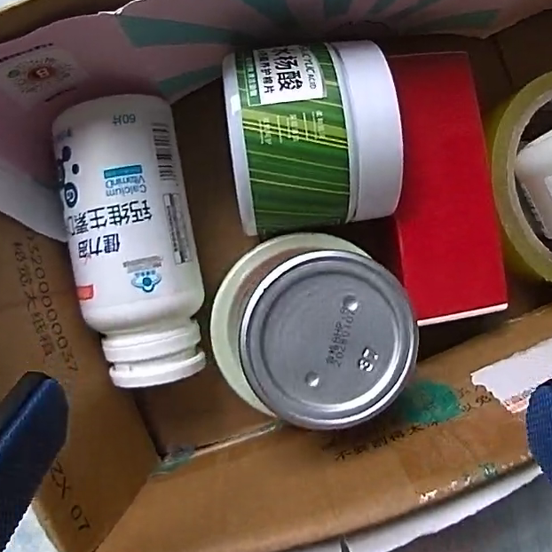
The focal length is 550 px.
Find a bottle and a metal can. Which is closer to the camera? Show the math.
Bottle: pixel (114, 147), depth ≈ 18.2 cm
Metal can: pixel (316, 327), depth ≈ 15.3 cm
Compare the depths: 15.3 < 18.2
Closer to the camera: metal can
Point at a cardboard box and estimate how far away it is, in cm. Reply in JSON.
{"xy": [242, 484], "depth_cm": 17.0}
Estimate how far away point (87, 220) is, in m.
0.181
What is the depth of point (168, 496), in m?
0.175
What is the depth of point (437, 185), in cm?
19.8
